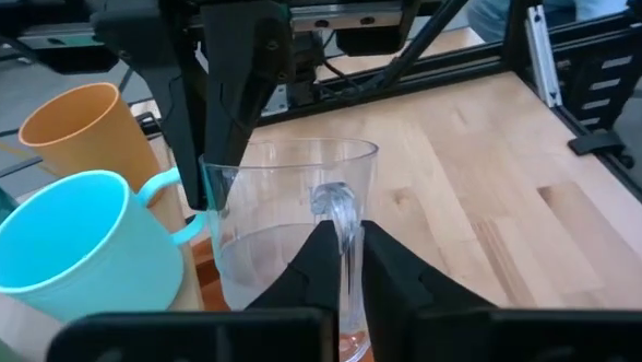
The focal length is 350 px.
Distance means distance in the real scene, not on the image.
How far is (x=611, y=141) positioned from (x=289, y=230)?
522mm

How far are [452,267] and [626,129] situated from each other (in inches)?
62.46

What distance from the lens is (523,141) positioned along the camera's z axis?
1.637 ft

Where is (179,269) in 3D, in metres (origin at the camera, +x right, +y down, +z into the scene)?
(-0.104, 0.065, 0.257)

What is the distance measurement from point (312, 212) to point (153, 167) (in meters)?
0.263

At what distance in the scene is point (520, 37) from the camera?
56.8cm

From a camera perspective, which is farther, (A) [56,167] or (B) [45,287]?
(A) [56,167]

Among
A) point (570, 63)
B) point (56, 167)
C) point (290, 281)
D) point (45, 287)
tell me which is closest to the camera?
point (290, 281)

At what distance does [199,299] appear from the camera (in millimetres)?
264

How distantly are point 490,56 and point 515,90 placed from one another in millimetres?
95

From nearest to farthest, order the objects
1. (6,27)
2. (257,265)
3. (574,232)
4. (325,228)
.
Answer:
(325,228)
(257,265)
(6,27)
(574,232)

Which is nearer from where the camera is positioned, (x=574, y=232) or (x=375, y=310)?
(x=375, y=310)

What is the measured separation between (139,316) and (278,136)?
1.923 ft

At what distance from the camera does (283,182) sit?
0.383ft

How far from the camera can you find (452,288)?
0.066m

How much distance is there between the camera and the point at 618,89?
64.9 centimetres

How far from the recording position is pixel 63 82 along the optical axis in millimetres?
2935

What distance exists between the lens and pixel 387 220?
45.2 centimetres

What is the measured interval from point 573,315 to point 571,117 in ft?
1.947

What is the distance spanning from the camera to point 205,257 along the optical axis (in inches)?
16.26

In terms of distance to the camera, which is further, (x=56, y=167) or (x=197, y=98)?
(x=56, y=167)

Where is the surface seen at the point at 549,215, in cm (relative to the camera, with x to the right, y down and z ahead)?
(26.6, 4.1, 41.3)

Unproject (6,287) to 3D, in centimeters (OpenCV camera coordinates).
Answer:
(-17.1, 5.7, 18.7)
